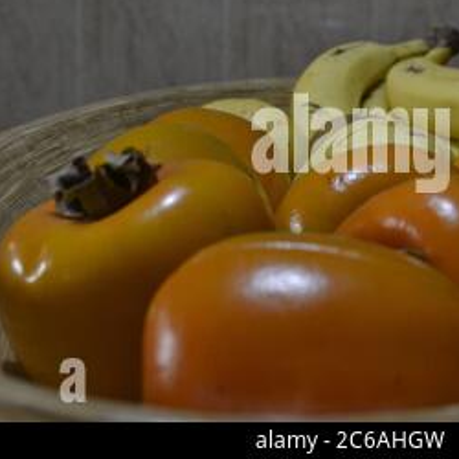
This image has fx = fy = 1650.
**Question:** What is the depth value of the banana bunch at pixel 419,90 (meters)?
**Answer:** 0.643

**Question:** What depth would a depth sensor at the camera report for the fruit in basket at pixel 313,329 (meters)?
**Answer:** 0.396

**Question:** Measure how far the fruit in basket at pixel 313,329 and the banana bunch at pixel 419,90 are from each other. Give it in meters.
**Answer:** 0.259

